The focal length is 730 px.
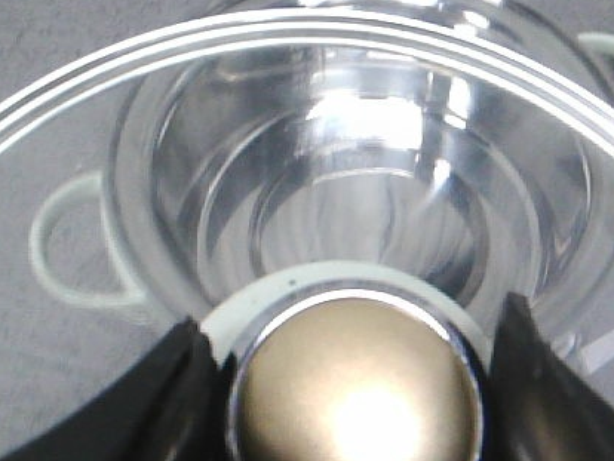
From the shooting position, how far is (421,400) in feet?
0.35

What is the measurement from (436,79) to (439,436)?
0.12 metres

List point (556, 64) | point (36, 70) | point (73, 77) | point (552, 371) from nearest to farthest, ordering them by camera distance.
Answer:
1. point (552, 371)
2. point (73, 77)
3. point (556, 64)
4. point (36, 70)

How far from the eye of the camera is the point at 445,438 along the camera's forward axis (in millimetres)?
106

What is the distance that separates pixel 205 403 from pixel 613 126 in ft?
0.39

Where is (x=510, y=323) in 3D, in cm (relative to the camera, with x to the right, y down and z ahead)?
(3.2, 1.5, 11.2)

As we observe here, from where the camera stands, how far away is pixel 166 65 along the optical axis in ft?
0.59

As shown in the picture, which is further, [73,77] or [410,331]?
[73,77]

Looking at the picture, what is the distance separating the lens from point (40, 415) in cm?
41.1

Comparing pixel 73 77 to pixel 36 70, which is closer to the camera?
pixel 73 77

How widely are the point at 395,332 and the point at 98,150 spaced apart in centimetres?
42.2

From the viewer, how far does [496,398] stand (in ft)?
0.36

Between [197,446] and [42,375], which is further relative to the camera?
[42,375]

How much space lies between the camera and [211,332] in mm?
124

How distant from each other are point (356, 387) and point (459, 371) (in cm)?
1.6

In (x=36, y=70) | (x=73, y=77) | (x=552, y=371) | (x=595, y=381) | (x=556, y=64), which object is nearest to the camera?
(x=552, y=371)

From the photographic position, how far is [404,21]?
0.18 metres

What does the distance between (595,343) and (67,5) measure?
44.9 centimetres

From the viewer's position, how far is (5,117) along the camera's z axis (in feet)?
0.54

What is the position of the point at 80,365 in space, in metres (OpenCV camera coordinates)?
(-0.126, 0.076, 0.424)

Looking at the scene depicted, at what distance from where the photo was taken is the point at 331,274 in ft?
0.39

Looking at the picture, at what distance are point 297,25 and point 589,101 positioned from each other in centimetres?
7.4

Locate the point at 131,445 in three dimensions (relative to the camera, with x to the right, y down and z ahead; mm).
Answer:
(-19, 24, 83)
